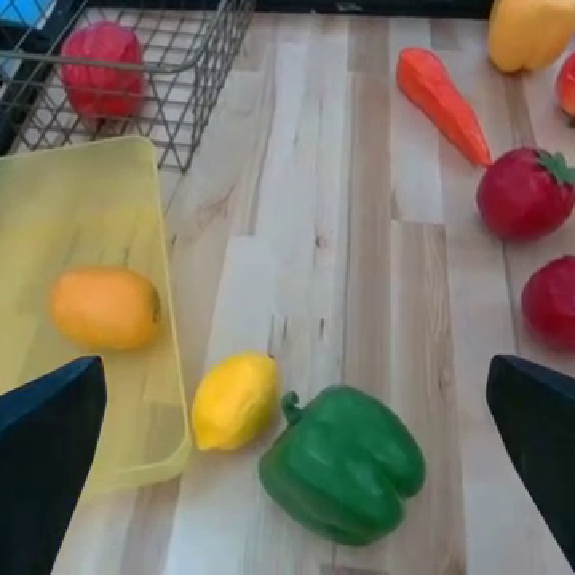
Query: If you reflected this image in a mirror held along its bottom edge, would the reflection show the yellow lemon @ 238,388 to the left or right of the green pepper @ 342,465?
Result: Left.
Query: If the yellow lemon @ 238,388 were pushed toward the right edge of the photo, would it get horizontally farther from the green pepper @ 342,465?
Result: No.
